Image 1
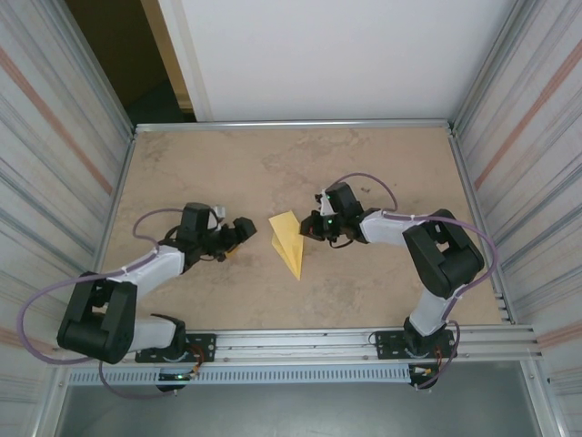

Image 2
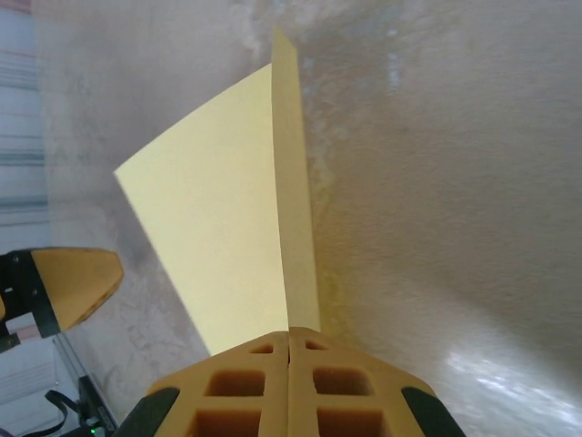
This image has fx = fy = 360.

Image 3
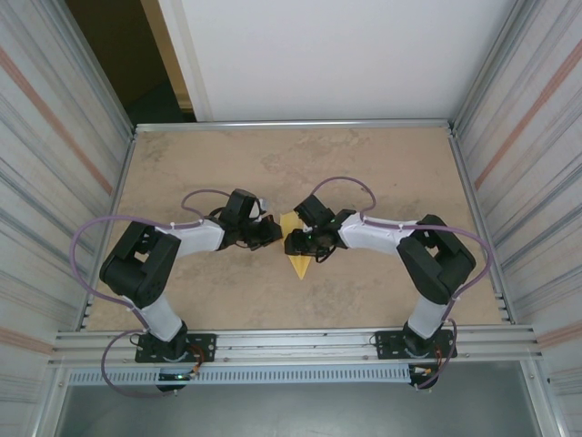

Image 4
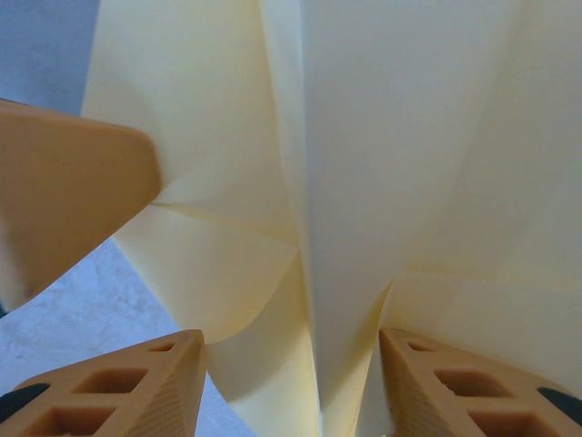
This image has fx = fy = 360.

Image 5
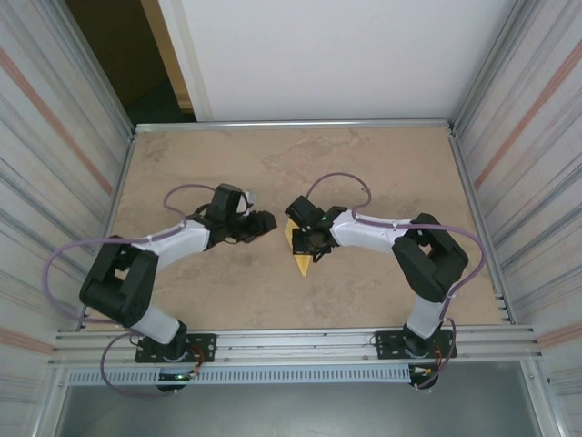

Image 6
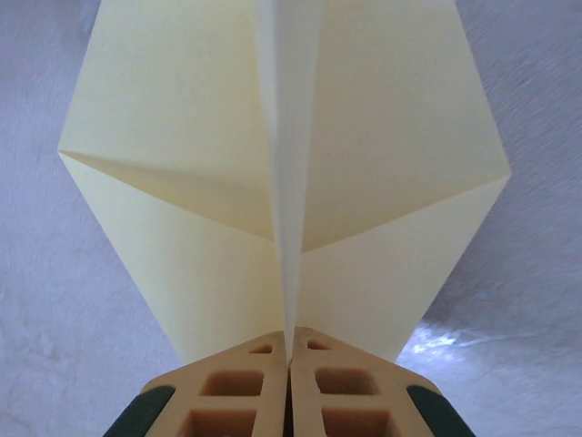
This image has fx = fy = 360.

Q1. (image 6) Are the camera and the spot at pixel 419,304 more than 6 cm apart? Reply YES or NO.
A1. YES

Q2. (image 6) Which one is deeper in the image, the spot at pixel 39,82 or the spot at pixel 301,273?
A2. spot at pixel 39,82

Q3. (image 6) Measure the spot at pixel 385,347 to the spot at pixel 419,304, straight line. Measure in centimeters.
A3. 1.5

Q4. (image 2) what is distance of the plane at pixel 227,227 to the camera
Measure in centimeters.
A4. 13.5

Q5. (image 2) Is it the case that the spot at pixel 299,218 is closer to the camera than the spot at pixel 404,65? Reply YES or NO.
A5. NO

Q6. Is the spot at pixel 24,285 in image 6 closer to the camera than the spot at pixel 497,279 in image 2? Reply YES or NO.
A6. NO

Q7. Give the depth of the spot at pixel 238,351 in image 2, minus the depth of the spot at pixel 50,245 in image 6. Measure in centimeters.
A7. -5.4

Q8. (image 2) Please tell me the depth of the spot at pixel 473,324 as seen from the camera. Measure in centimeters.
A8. 10.1

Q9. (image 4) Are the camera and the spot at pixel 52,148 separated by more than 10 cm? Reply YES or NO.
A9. NO

